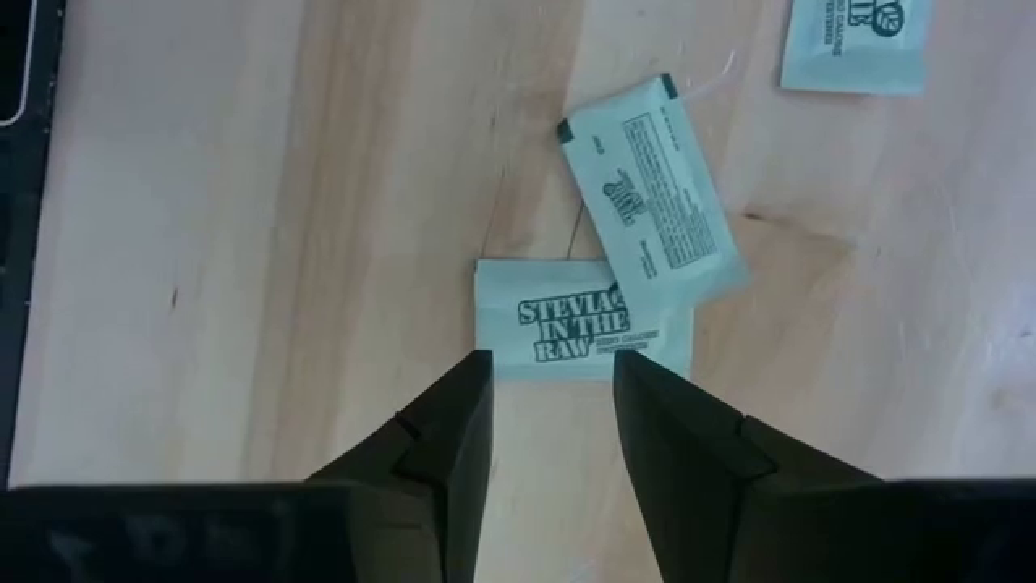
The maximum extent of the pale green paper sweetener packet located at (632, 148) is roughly 2.4 inches.
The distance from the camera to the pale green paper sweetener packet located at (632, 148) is 5.8 inches.
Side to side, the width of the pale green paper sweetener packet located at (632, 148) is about 1.3 inches.
